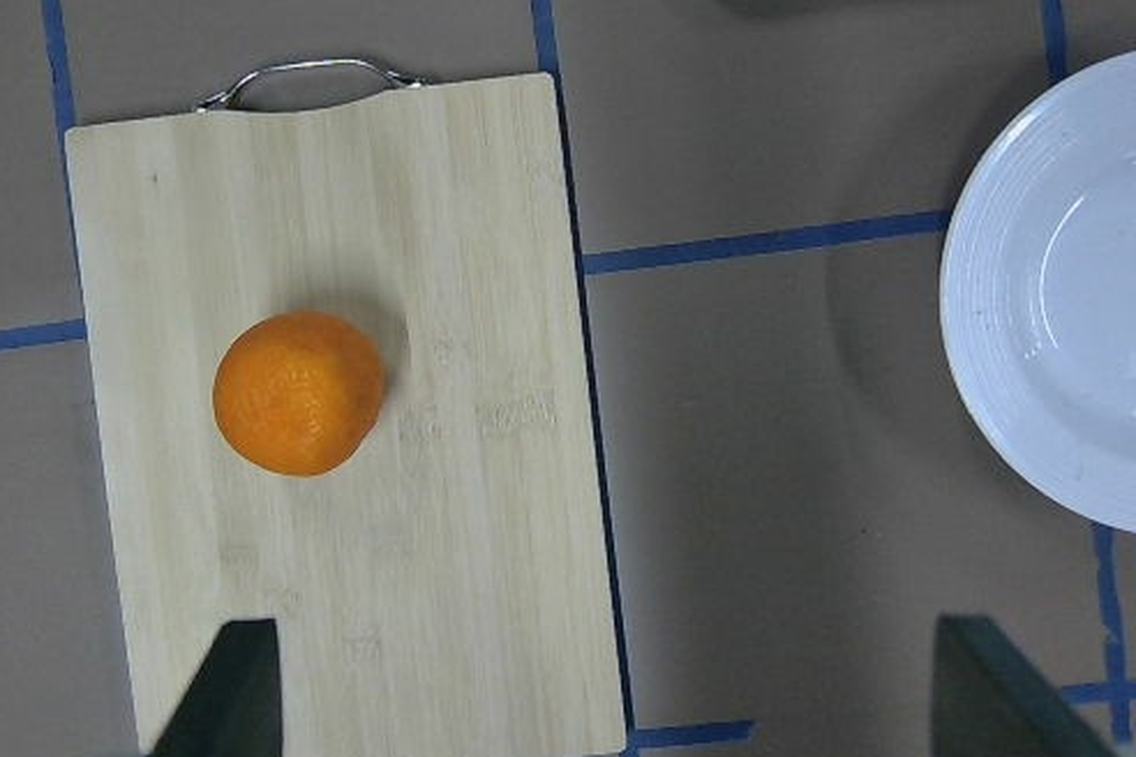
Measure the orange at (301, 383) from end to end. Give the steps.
Actual size ≈ 7.2 cm
Endpoints: (261, 465), (335, 317)
Apparent size = √((335 - 261)² + (465 - 317)²) = 165 px
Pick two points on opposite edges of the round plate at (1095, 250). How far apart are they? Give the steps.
Actual size ≈ 20.4 cm
Endpoints: (1093, 68), (1093, 518)
Apparent size = 518 - 68 = 450 px
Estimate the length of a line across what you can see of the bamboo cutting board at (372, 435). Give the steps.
Actual size ≈ 24.3 cm
Endpoints: (105, 466), (589, 411)
Apparent size = √((589 - 105)² + (466 - 411)²) = 487 px
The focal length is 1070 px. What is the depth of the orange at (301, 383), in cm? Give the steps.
Depth = focal length · actual size / apparent size = 1070 · 7.2 / 165 = 46.7 cm
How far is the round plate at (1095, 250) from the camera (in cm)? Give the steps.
Depth = focal length · actual size / apparent size = 1070 · 20.4 / 450 = 48.5 cm
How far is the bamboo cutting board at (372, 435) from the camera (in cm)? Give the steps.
Depth = focal length · actual size / apparent size = 1070 · 24.3 / 487 = 53.4 cm
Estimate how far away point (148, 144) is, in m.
0.528
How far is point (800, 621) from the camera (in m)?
0.528
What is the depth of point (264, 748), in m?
0.140
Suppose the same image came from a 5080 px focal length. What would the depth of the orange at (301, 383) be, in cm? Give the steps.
Depth = focal length · actual size / apparent size = 5080 · 7.2 / 165 = 221.7 cm
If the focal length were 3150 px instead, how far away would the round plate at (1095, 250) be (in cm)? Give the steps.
Depth = focal length · actual size / apparent size = 3150 · 20.4 / 450 = 142.8 cm
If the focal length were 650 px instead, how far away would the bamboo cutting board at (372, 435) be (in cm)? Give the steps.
Depth = focal length · actual size / apparent size = 650 · 24.3 / 487 = 32.4 cm
